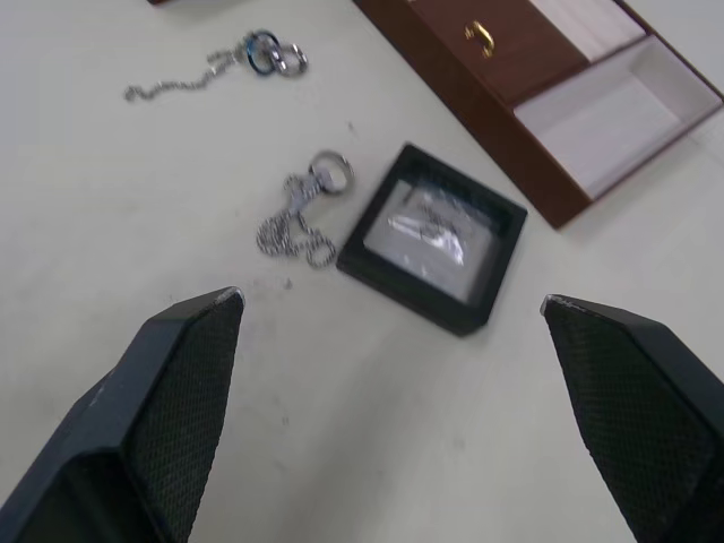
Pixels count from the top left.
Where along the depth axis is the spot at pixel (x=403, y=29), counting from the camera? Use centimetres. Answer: 24.2 cm
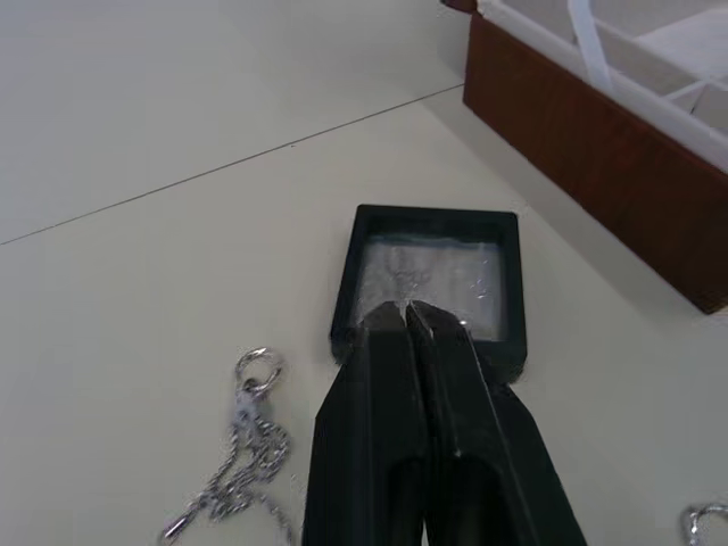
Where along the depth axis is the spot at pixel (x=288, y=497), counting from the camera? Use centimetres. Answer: 14.4 cm
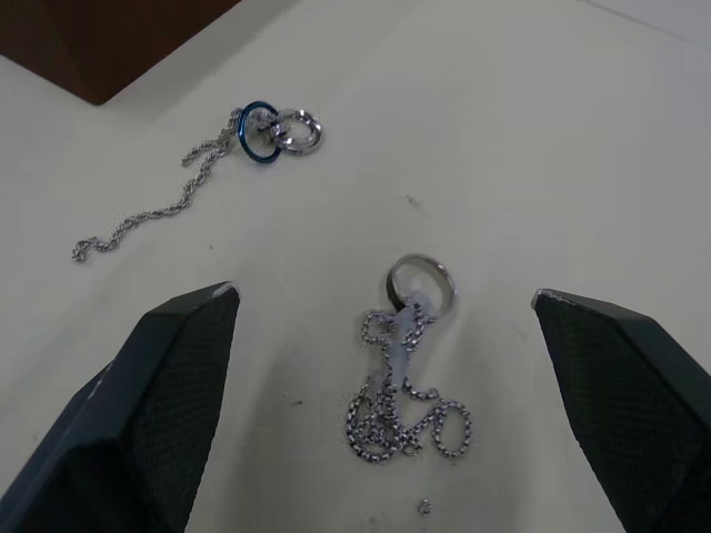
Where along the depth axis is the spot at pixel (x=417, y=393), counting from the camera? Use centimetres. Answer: 11.7 cm
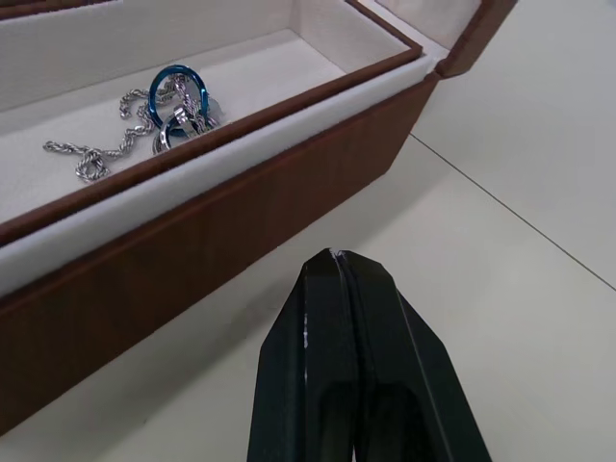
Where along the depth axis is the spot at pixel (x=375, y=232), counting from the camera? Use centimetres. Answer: 15.7 cm
